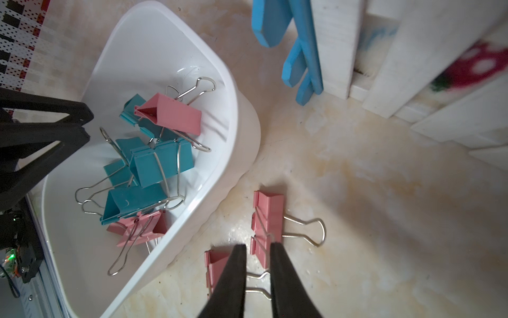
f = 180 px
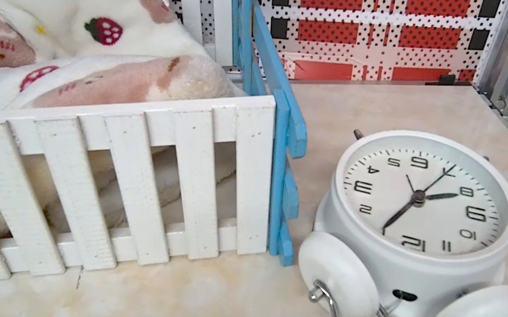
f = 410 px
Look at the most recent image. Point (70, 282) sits 0.24m from the camera.
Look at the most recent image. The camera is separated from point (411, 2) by 0.45m.
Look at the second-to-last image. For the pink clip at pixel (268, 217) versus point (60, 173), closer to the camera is the pink clip at pixel (268, 217).
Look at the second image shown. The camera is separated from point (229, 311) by 0.23m.
